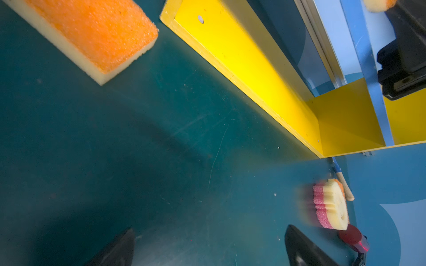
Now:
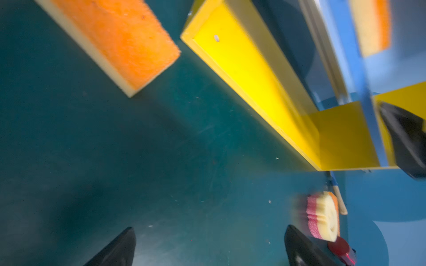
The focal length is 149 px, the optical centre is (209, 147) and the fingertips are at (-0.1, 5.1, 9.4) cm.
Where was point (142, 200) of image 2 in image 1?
[127, 206]
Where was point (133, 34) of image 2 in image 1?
[98, 6]
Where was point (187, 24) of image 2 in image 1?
[166, 3]
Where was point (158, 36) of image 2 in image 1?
[130, 11]
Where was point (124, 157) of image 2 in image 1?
[98, 156]
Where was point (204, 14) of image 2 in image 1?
out of view
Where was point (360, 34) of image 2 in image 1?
out of view
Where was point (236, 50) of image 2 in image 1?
[224, 33]
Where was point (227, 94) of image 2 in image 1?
[218, 81]
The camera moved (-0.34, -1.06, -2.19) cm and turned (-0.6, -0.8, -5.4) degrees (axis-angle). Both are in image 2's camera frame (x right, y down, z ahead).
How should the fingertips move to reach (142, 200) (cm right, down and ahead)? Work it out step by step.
Same point in image 1: (127, 206)
Lens distortion: small
Without the rotation = (127, 206) rotated by (0.6, 0.8, 5.4) degrees = (125, 196)
Shift in x = 125 − 142 = -17 px
Pixels from centre = 125 − 209 = -84 px
Depth = (focal length × move right − pixels from centre × move ahead) ÷ shift = (149 × (-0.34) − (-84) × (-2.19)) ÷ (-17) = (-50.66 − 183.96) ÷ (-17) = -234.62 ÷ (-17) = 13.8 cm
Right of the camera ≈ -6.1 cm
Down from the camera ≈ 4.5 cm
From the fingertips = (right, down, depth) − fingertips = (-6.1, 4.5, 13.8) − (-0.1, 5.1, 9.4) = (-6.0, -0.6, 4.4) cm
Between the fingers? no
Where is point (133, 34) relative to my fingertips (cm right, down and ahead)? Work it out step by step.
Same point in image 1: (98, 6)
Lens distortion: small
Without the rotation = (98, 6) rotated by (0.6, 0.8, 5.4) degrees = (114, -5)
Shift in y = -5 − 34 = -39 px
Pixels from centre = -5 − 147 = -152 px
Depth = (focal length × move down − pixels from centre × move ahead) ÷ shift = (149 × (-1.06) − (-152) × (-2.19)) ÷ (-39) = (-157.94 − 332.88) ÷ (-39) = -490.82 ÷ (-39) = 12.6 cm
Right of the camera ≈ -6.4 cm
Down from the camera ≈ -9.0 cm
From the fingertips = (right, down, depth) − fingertips = (-6.4, -9.0, 12.6) − (-0.1, 5.1, 9.4) = (-6.3, -14.1, 3.2) cm
Between the fingers? no
